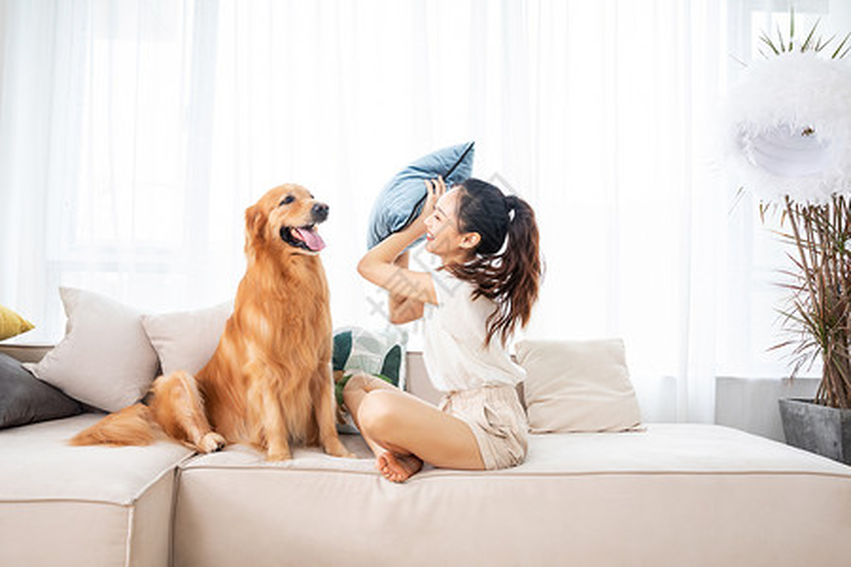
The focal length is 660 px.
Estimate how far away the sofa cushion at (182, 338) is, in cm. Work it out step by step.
Edge pixels: (142, 319), (227, 319)
Real span ≈ 29.0 cm
Apparent span = 227 − 142 = 85 px
Depth = focal length × real span / apparent span = 660 × 29.0 / 85 = 225.2 cm
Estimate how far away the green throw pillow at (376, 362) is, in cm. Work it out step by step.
Edge pixels: (357, 326), (357, 433)
Real span ≈ 37.7 cm
Apparent span = 433 − 326 = 107 px
Depth = focal length × real span / apparent span = 660 × 37.7 / 107 = 232.5 cm
